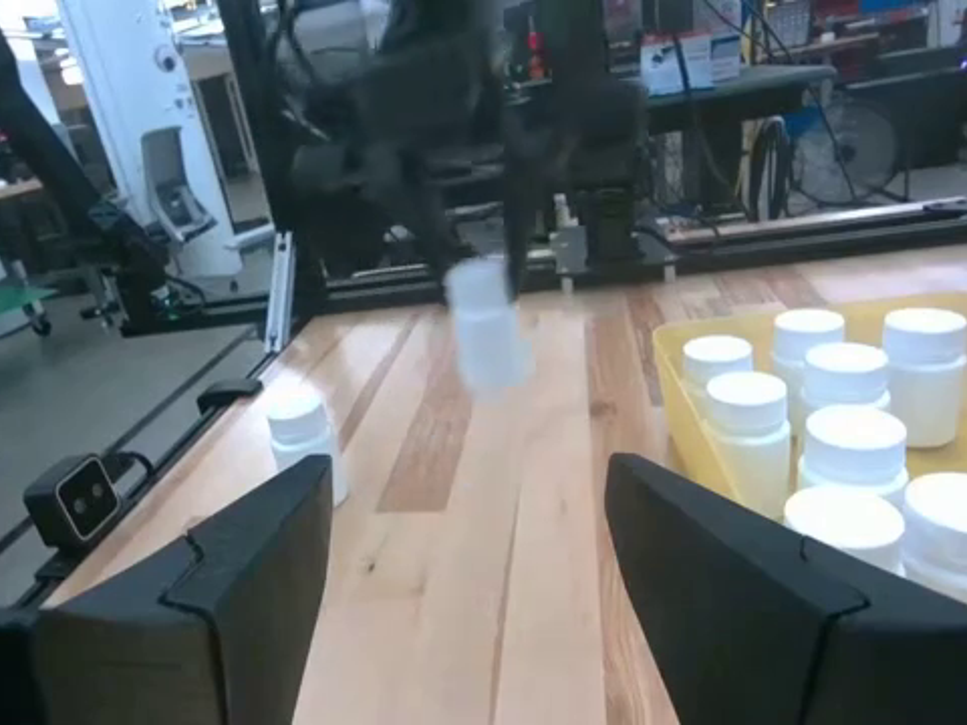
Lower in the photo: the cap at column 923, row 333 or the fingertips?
The fingertips
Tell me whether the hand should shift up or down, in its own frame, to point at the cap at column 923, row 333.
Down
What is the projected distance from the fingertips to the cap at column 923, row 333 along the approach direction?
~22.7 cm
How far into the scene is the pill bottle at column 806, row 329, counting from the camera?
~36.7 cm
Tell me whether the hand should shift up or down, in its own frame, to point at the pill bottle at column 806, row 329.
Down
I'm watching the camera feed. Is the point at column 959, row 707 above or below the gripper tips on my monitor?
Below
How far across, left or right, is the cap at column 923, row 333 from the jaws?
Right 25.6 cm
